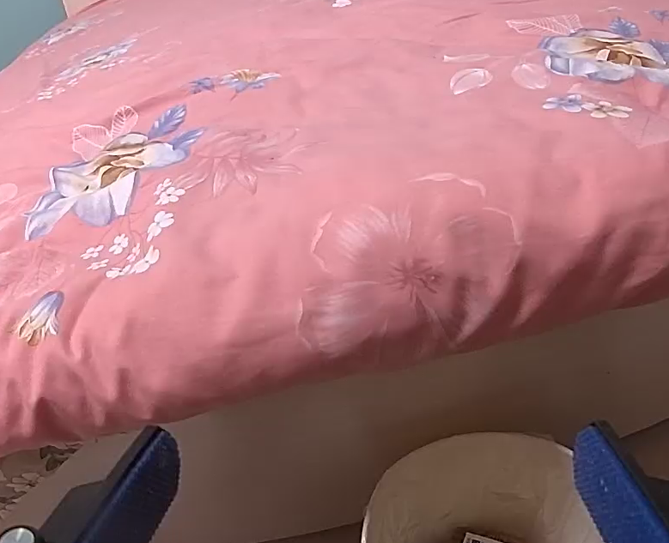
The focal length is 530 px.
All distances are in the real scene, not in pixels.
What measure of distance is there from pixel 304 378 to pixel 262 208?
0.131 m

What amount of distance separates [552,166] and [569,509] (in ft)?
1.258

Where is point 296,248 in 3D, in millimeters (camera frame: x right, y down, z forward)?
(-25, -16, 353)

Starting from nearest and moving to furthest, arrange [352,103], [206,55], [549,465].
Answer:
[549,465]
[352,103]
[206,55]

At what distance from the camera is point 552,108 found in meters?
0.426

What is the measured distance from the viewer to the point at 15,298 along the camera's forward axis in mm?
396

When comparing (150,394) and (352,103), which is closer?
(150,394)

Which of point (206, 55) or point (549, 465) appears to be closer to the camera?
point (549, 465)

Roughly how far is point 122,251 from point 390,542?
0.408 metres

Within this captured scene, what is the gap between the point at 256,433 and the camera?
0.531 metres

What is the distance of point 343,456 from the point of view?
58.6 centimetres

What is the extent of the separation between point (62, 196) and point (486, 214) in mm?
460

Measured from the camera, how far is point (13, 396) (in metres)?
0.335

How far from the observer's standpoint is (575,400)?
0.603 meters

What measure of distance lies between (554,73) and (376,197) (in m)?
0.293

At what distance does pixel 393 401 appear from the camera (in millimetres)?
529

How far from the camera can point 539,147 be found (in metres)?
0.376

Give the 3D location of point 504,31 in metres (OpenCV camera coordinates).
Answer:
(0.223, -0.328, 0.635)

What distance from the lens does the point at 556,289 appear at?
342 millimetres

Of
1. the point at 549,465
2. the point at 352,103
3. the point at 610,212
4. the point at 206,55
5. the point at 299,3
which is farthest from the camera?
the point at 299,3

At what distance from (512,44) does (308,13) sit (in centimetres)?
44.8

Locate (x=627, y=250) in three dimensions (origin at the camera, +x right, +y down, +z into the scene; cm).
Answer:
(20.9, -1.6, 33.6)

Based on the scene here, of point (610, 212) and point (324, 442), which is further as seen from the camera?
point (324, 442)
